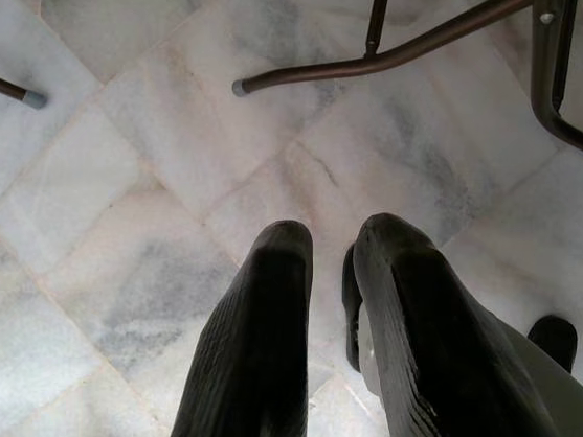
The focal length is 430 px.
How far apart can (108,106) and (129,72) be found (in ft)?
0.217

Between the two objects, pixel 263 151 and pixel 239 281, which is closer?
pixel 239 281

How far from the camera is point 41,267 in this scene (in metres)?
0.703

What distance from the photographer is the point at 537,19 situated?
1.134 ft

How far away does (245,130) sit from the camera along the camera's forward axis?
2.286 feet

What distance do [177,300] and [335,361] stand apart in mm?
265

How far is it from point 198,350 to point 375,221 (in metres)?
0.047

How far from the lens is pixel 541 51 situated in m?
0.386

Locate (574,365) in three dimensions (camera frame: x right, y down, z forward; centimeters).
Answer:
(43.5, 22.6, 64.6)

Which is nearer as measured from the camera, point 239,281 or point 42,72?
point 239,281

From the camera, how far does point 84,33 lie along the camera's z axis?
723mm

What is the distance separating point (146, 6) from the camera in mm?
722

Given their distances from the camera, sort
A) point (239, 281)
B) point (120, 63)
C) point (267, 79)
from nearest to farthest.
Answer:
point (239, 281), point (267, 79), point (120, 63)

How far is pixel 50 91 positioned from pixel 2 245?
26.6cm

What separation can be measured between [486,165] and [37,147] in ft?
2.420

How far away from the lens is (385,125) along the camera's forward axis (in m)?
0.686

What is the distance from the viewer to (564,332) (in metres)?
0.636

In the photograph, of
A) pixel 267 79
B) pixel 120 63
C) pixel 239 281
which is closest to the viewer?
pixel 239 281

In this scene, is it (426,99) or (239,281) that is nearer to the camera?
(239,281)

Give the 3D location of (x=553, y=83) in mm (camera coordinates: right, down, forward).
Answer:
(281, -146, 443)

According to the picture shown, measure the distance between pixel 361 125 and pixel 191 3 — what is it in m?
0.359

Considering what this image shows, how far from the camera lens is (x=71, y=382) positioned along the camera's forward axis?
690 mm

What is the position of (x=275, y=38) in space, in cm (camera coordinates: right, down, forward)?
(-2.6, -30.2, 70.5)
